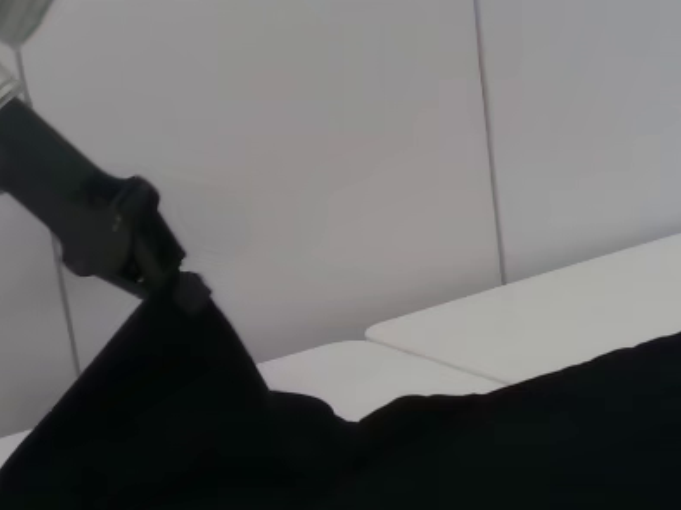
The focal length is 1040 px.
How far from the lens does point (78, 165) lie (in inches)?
21.53

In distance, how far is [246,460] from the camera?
0.539 meters

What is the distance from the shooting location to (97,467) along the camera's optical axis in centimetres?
51.1

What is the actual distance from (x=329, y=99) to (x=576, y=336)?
28.2cm

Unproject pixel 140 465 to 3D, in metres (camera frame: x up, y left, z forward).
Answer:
(-0.103, 0.098, 0.519)

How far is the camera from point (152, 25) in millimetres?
796

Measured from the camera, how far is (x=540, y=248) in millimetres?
999

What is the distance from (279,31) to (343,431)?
37.7 centimetres

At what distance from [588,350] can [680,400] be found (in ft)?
0.394

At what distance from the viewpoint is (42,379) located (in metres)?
0.791

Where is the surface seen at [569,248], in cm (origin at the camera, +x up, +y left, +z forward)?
(0.7, -22.2, 101.6)

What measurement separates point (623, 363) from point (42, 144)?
397 mm

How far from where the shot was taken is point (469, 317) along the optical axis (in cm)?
86.6

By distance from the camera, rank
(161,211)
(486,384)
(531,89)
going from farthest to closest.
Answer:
(531,89), (161,211), (486,384)

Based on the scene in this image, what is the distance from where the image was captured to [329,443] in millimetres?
577

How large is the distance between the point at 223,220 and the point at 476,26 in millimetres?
292

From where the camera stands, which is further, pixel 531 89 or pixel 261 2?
pixel 531 89

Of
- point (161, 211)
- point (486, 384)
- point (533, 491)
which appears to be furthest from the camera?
point (161, 211)

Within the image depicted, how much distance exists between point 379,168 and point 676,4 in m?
0.374

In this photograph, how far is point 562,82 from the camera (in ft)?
3.239

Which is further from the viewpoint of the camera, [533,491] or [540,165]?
[540,165]

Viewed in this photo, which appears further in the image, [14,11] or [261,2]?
[261,2]

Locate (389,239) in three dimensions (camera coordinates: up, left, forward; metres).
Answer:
(0.014, -0.043, 0.918)
